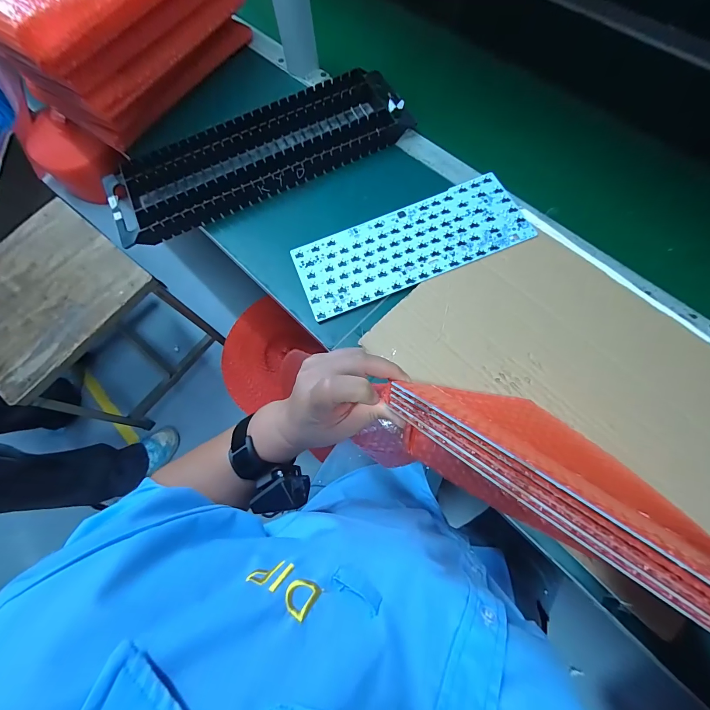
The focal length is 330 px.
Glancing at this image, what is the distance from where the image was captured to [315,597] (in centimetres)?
20.1

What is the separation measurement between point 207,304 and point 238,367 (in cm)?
48.5

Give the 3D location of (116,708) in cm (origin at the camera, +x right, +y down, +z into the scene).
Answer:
(-9.8, 14.5, 13.7)

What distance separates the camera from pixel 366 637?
191 millimetres

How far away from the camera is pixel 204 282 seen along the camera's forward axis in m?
1.306

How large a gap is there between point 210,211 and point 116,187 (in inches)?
6.19

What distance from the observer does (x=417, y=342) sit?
1.345ft

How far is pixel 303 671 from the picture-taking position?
17.0cm

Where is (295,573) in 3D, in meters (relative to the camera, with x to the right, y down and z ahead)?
(-0.037, 0.137, 0.209)

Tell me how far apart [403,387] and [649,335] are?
327mm

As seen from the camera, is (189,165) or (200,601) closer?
(200,601)

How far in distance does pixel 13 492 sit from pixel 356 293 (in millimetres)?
982

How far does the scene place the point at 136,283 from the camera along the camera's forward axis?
801mm

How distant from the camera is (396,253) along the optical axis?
1.476 ft

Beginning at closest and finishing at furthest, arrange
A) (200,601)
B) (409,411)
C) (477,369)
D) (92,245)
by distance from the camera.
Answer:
(200,601)
(409,411)
(477,369)
(92,245)

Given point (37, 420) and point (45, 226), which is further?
point (37, 420)

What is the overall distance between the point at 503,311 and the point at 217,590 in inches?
15.23

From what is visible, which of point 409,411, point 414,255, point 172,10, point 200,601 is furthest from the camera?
point 172,10

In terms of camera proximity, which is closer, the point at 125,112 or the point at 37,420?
the point at 125,112

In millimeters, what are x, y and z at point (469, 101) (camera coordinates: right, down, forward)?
(193, -427, 563)

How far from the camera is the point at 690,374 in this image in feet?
1.227

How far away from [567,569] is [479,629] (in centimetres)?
17.0

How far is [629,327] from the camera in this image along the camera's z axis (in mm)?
388
